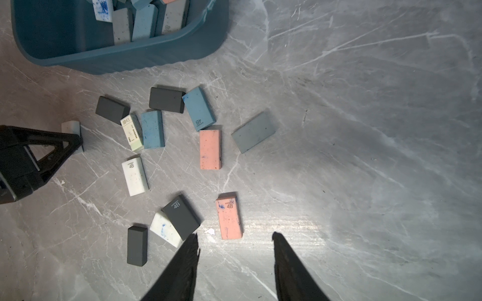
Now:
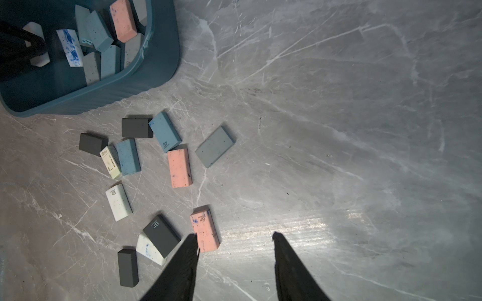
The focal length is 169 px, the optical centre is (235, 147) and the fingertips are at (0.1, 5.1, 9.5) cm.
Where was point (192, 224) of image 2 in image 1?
[217, 209]
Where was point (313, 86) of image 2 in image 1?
[369, 86]
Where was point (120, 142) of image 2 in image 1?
[145, 113]
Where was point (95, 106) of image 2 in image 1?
[122, 68]
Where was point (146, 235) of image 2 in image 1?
[165, 214]
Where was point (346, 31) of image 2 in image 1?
[412, 35]
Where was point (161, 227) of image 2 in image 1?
[182, 208]
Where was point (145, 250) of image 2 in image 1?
[160, 230]
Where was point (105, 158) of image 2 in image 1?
[126, 127]
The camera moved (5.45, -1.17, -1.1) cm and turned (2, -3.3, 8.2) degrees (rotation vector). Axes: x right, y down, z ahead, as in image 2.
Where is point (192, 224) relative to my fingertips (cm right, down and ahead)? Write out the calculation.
Match in image 1: (217, 209)
Lens distortion: small
Corrected for the turn = (217, 209) rotated by (-2, 3.3, -8.2) degrees = (236, 217)
Disparity in x = 236 - 192 = 44 px
Pixels from centre = 236 - 235 = 1 px
Depth = (focal length × move right - pixels from centre × move ahead) / disparity = (169 × 5.45 - 1 × (-1.1)) / 44 = (921.05 - (-1.1)) / 44 = 922.15 / 44 = 21.0 cm
Right of the camera ≈ -5.3 cm
Down from the camera ≈ 9.0 cm
Offset = (right, down, depth) - fingertips = (-5.3, 9.0, 21.0) - (0.1, 5.1, 9.5) = (-5.4, 3.9, 11.5) cm
Would the fingertips close on that exact spot? no
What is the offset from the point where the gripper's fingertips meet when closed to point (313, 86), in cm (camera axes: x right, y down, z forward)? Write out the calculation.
Match in image 1: (369, 86)
Lens distortion: small
Corrected for the turn = (369, 86) rotated by (-2, 3.3, -8.2) degrees = (373, 70)
Disparity in x = 373 - 313 = 60 px
Pixels from centre = 373 - 235 = 138 px
Depth = (focal length × move right - pixels from centre × move ahead) / disparity = (169 × 5.45 - 138 × (-1.1)) / 60 = (921.05 - (-151.8)) / 60 = 1072.85 / 60 = 17.9 cm
Right of the camera ≈ 8.2 cm
Down from the camera ≈ -5.9 cm
Offset = (right, down, depth) - fingertips = (8.2, -5.9, 17.9) - (0.1, 5.1, 9.5) = (8.1, -11.0, 8.4) cm
Would the fingertips close on that exact spot? no
